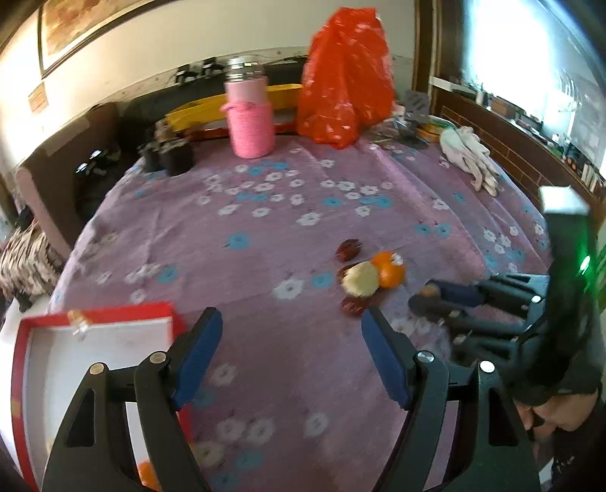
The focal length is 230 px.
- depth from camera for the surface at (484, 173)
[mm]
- 304 mm
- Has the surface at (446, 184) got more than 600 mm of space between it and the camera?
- no
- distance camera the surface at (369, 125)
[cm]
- 43.7 cm
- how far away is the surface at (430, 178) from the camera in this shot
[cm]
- 33.0 cm
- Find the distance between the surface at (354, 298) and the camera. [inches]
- 7.4 in
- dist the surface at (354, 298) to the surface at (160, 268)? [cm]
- 20.6 cm
